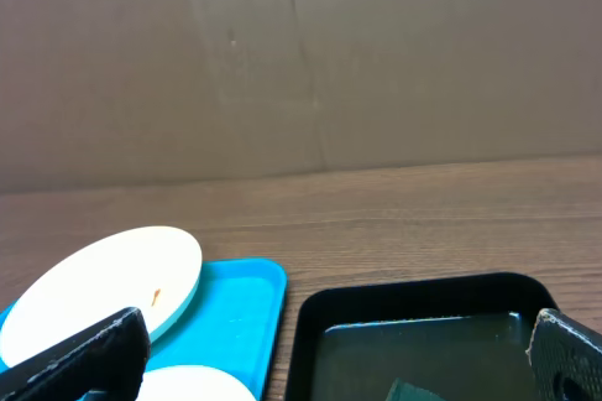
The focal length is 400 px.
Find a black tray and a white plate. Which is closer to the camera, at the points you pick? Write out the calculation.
Black tray: pixel (435, 333), depth ≈ 31.9 cm
White plate: pixel (136, 270), depth ≈ 43.9 cm
Depths: 31.9 < 43.9
Closer to the camera: black tray
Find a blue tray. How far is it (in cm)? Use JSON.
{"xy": [221, 333], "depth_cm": 35.8}
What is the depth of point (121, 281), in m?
0.431
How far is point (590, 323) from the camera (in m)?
0.311
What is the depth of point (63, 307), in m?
0.403
